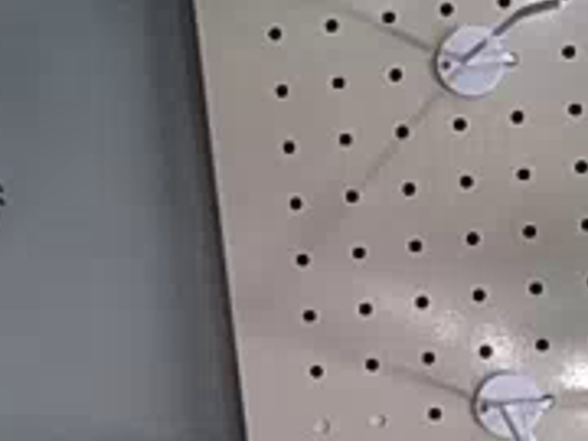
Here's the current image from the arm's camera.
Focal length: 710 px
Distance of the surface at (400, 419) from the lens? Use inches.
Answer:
14.1 inches
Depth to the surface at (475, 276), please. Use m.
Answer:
0.362 meters
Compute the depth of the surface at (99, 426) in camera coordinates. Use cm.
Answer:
39.0 centimeters
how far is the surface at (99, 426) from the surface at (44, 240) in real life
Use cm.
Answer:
11.1 centimeters
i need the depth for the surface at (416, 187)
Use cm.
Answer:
36.5 centimeters
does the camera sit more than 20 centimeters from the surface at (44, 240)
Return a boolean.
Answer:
true
